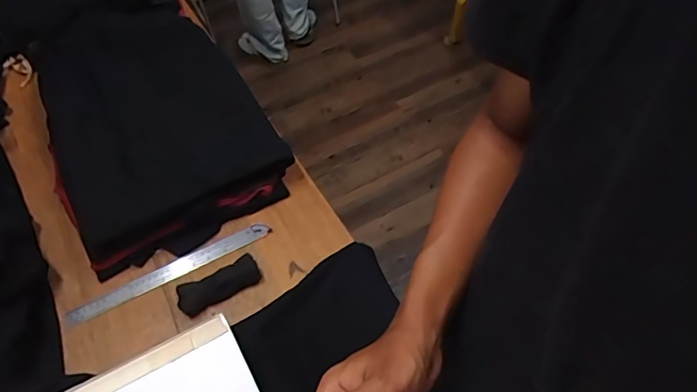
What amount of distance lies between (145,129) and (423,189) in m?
1.101

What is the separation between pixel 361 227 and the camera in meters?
1.733

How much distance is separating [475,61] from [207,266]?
1783mm

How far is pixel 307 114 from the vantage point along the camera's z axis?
199.6cm

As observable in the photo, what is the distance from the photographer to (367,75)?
7.011 feet

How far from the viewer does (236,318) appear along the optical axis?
738mm

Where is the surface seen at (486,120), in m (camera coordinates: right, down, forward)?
(0.137, -0.075, 0.484)

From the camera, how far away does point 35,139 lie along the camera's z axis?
0.948 metres

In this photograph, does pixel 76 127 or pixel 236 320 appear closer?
pixel 236 320

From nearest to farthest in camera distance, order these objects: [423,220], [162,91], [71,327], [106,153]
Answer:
[71,327]
[106,153]
[162,91]
[423,220]

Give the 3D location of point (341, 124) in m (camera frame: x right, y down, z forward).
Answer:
(-0.030, -0.295, 2.001)

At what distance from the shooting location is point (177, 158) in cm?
90.5

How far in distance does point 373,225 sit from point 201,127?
89.2cm

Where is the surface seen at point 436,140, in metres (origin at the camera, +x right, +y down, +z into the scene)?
(0.355, -0.223, 1.962)

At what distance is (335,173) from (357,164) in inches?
3.91

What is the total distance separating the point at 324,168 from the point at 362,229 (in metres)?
0.298

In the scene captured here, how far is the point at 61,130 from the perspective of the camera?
2.947 ft

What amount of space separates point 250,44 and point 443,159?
103.8cm

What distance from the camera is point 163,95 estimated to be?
39.02 inches

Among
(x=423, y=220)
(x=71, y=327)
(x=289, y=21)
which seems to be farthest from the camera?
(x=289, y=21)

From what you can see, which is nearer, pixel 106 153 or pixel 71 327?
pixel 71 327

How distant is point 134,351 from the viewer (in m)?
0.714

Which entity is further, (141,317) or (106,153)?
(106,153)
